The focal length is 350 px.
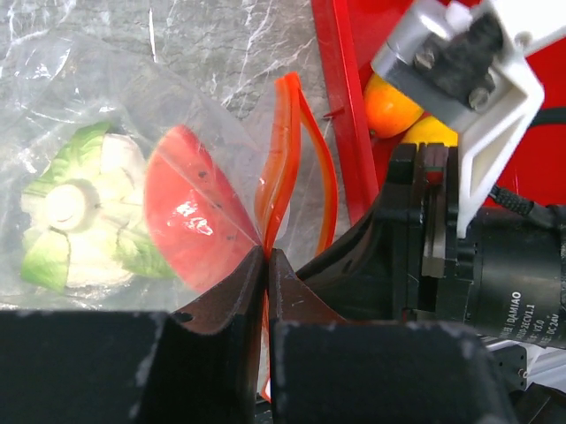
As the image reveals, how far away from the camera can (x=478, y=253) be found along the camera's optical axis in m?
0.130

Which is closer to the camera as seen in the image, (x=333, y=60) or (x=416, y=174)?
(x=416, y=174)

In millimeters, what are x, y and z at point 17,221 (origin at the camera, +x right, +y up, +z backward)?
(-227, -6, -294)

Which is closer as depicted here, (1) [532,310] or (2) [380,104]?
(1) [532,310]

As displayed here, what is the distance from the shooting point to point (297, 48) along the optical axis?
0.358 meters

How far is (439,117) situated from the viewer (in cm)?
11.4

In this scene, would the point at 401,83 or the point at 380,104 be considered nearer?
the point at 401,83

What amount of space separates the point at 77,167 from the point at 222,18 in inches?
7.89

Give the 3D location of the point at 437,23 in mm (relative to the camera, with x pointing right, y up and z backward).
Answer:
(45, 55, -98)

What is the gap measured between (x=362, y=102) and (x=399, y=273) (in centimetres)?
20.5

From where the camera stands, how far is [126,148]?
0.831ft

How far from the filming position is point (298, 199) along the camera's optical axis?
1.219 feet

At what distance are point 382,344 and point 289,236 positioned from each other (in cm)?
34.1

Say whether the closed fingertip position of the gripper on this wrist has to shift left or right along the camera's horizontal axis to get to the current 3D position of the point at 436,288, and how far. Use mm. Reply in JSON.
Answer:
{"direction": "right", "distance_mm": 64}

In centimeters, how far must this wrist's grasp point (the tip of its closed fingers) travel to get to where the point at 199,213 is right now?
6.4

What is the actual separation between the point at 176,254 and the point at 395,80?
5.74 inches

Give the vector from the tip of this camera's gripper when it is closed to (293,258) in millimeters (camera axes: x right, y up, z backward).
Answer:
(18, -30, -226)

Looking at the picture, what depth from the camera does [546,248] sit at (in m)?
0.124

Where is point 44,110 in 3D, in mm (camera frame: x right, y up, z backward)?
(-204, 89, -294)

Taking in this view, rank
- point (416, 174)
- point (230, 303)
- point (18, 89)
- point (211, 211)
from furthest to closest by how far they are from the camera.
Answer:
point (18, 89), point (211, 211), point (416, 174), point (230, 303)

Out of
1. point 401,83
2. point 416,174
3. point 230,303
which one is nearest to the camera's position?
point 230,303

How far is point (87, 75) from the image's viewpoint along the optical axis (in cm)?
30.2

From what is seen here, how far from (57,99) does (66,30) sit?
0.194 feet

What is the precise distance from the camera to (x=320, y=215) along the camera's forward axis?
0.381m

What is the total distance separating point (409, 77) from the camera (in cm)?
10.9

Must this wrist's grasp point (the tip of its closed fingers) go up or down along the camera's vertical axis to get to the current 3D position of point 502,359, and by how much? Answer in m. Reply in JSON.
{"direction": "down", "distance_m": 0.184}

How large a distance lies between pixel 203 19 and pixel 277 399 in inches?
14.48
